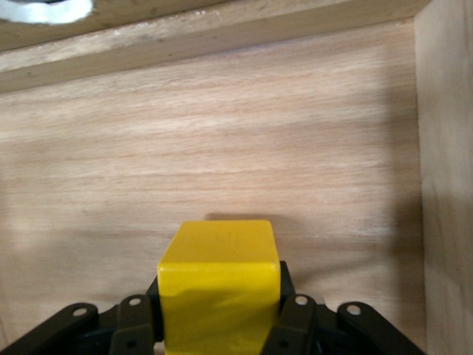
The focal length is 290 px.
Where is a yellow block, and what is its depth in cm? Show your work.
Position in the image: (219, 273)
Edge pixels: (159, 287), (279, 287)
Apparent size = 279 - 159 = 120 px
True size ~ 4.6 cm
Depth = focal length * true size / apparent size = 290 * 4.6 / 120 = 11.1 cm
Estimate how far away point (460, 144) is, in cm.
11.7
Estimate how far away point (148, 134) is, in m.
0.17
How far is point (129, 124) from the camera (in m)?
0.17
